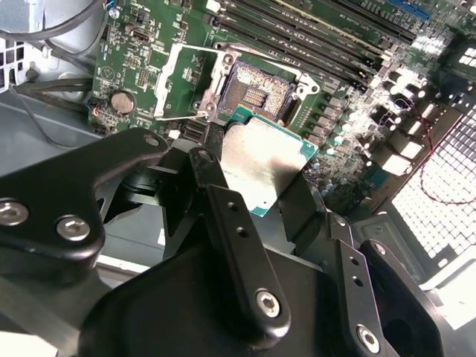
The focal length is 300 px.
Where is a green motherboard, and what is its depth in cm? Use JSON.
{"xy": [332, 71], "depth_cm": 26.0}
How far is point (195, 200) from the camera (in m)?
0.10
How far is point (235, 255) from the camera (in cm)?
7.1
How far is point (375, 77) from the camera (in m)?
0.25
